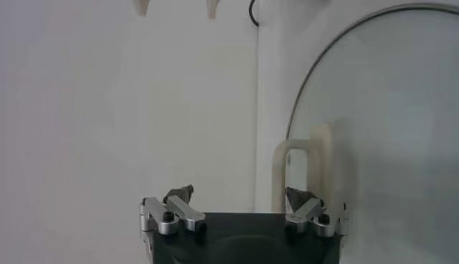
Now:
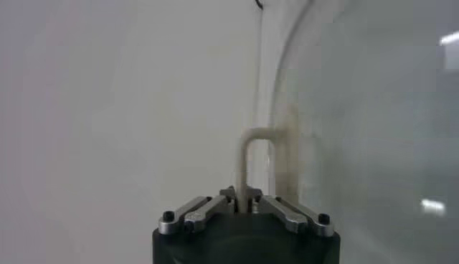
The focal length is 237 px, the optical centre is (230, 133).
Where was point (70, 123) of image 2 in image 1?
[70, 143]
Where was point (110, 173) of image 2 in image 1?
[111, 192]
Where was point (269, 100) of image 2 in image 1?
[268, 114]
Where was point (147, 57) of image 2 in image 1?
[145, 75]
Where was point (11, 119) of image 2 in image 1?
[9, 141]
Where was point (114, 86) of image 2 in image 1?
[113, 105]
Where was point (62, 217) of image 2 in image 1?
[63, 239]
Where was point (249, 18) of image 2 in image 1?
[245, 33]
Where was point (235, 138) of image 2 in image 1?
[235, 152]
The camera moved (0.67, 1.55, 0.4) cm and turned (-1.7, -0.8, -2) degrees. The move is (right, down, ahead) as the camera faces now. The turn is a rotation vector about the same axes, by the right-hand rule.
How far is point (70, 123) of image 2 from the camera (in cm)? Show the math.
Match in image 1: (70, 143)
Lens distortion: small
Without the rotation = (70, 143) rotated by (1.7, 0.8, 2) degrees = (75, 130)
Shift in y = 130 - 123 = 7 px, too small to triangulate
Estimated depth ≈ 48.9 cm
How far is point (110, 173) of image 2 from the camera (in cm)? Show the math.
Match in image 1: (111, 192)
Lens distortion: small
Without the rotation = (111, 192) rotated by (1.7, 0.8, 2) degrees = (114, 180)
Shift in y = 180 - 173 = 7 px, too small to triangulate
Estimated depth ≈ 49.1 cm
